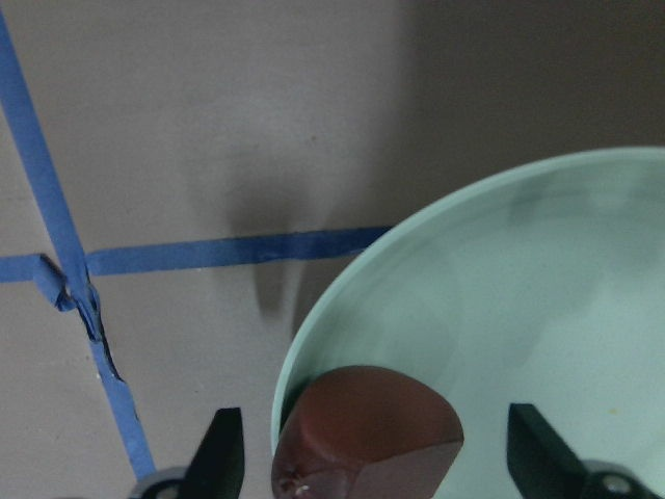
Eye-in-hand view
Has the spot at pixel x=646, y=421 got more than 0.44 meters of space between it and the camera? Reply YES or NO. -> NO
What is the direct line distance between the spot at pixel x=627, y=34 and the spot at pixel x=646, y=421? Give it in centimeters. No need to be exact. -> 14 centimeters
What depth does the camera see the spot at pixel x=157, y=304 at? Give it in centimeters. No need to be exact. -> 17 centimeters
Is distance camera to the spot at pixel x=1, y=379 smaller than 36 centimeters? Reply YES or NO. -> YES
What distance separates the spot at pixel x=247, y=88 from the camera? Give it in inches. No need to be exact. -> 6 inches
